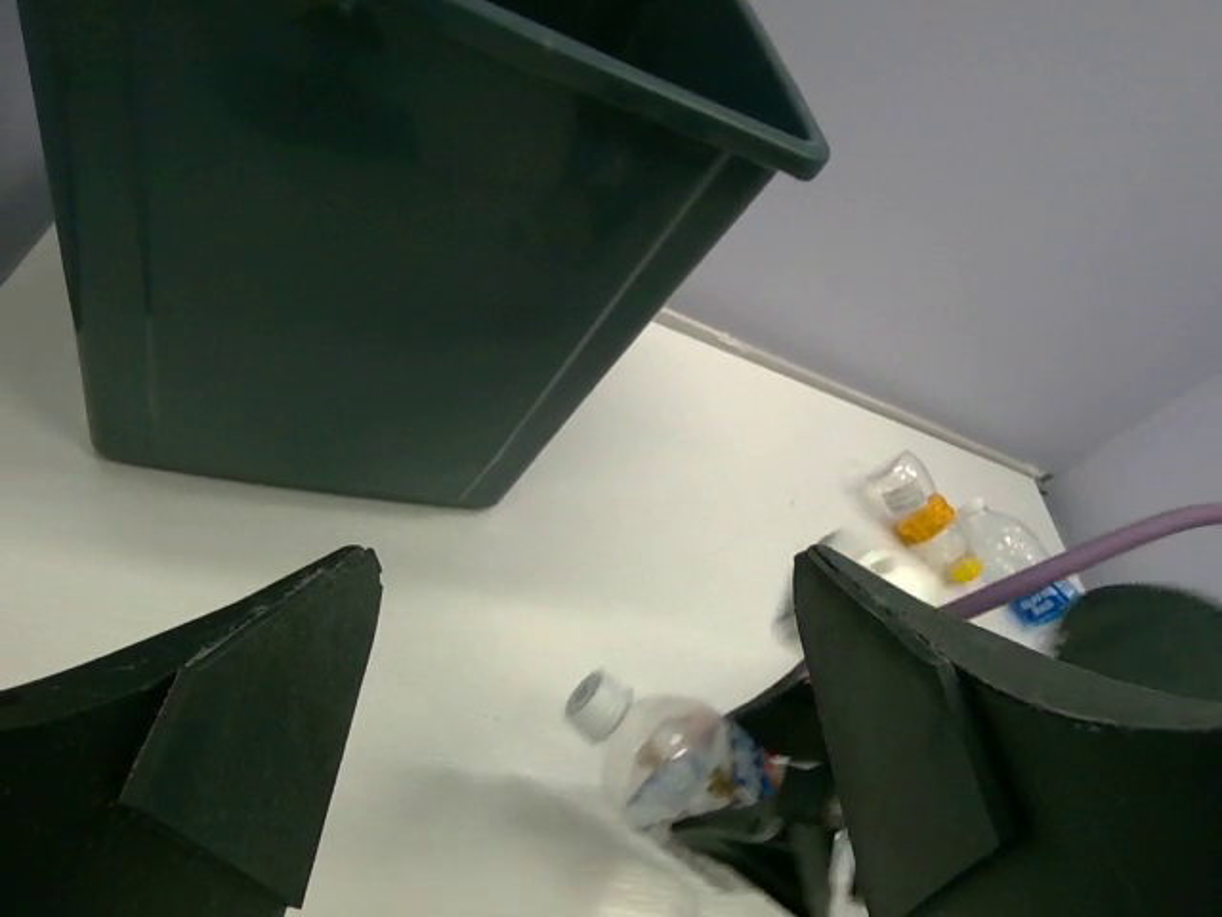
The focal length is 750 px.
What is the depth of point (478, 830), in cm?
42.4
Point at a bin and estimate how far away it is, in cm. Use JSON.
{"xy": [371, 234], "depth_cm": 31.1}
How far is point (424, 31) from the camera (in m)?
0.243
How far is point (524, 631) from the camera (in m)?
0.511
